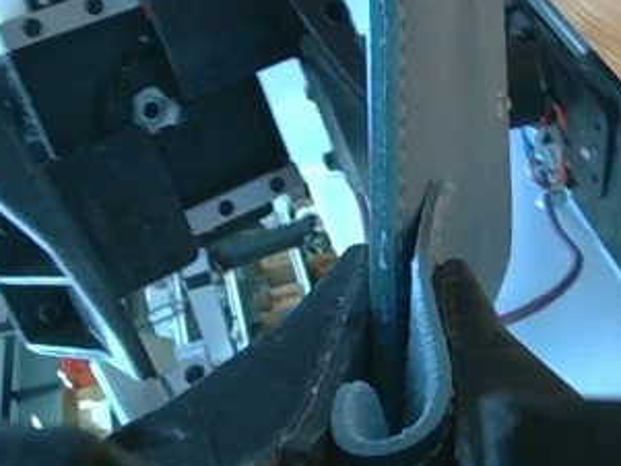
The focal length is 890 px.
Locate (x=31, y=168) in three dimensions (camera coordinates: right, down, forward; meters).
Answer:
(-0.075, -0.018, 0.255)

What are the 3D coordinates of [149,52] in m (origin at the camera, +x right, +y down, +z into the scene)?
(-0.053, -0.061, 0.306)

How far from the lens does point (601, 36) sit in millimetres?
485

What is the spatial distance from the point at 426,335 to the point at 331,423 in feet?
0.063

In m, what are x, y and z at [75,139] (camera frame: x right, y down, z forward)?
(-0.076, -0.031, 0.302)

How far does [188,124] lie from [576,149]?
31.7cm

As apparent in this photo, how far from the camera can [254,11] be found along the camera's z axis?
30.1 cm

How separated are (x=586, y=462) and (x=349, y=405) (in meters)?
0.059

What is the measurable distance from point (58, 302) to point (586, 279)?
0.424 metres

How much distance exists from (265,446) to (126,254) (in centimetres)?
23.3

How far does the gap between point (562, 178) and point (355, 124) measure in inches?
13.45

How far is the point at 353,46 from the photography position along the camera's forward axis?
281 mm

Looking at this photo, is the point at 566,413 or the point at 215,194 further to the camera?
the point at 215,194

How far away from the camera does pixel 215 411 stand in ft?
0.275

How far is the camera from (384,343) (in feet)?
0.377

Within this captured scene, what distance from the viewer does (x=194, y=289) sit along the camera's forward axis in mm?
1016

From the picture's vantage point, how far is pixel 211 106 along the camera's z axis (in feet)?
1.031

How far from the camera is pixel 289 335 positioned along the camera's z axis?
0.346 ft

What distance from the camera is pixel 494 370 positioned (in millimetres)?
90
